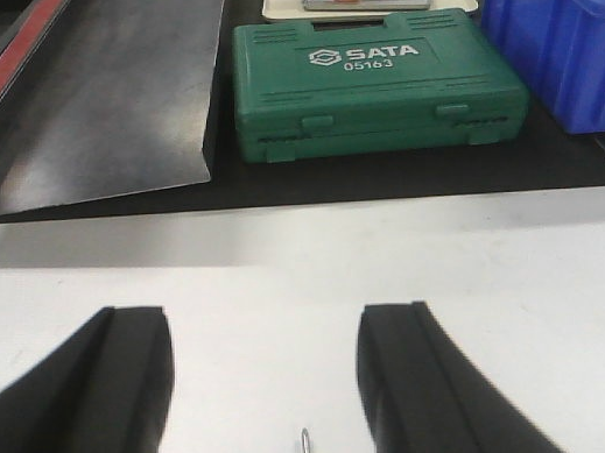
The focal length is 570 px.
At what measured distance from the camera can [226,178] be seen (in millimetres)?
708

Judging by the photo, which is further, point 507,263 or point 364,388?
point 507,263

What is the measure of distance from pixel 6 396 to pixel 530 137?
0.744m

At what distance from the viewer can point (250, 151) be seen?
0.694 m

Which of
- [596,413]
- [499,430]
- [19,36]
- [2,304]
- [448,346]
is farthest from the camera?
[19,36]

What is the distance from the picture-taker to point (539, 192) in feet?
2.349

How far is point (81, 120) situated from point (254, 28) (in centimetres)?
28.2

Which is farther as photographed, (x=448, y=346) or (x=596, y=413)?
(x=596, y=413)

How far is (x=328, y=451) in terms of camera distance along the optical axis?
18.98 inches

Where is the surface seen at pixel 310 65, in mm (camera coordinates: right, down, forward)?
(11, -209, 740)

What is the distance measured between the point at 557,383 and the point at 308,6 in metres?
0.783

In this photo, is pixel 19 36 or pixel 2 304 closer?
pixel 2 304

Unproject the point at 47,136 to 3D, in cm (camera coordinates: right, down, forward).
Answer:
(-33.5, -11.8, 73.3)

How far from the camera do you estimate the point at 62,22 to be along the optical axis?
0.988 metres

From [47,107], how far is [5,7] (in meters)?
0.804

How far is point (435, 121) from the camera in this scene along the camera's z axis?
0.694m

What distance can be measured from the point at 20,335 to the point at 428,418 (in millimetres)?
577

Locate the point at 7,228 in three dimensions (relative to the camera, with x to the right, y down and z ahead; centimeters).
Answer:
(-36.3, 0.3, 69.0)

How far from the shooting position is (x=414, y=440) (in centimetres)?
8.1

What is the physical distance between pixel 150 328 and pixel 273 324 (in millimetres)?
478

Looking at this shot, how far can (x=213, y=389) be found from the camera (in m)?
0.523

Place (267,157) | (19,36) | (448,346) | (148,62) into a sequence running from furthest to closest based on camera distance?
(19,36) > (148,62) > (267,157) > (448,346)

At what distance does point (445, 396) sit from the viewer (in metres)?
0.089
